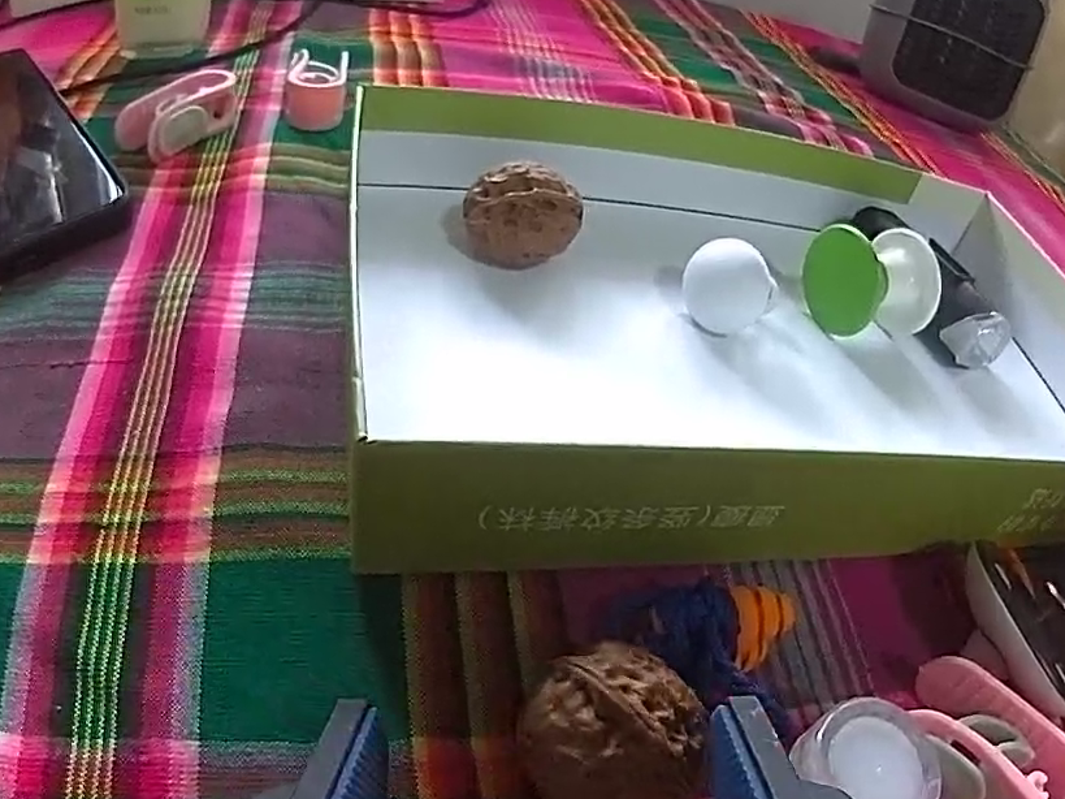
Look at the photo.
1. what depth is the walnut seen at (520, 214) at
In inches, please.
7.8 in
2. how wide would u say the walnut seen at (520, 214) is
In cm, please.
3.2 cm
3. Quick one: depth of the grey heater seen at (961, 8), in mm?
376 mm
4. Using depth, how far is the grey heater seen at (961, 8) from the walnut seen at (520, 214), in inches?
15.6 in
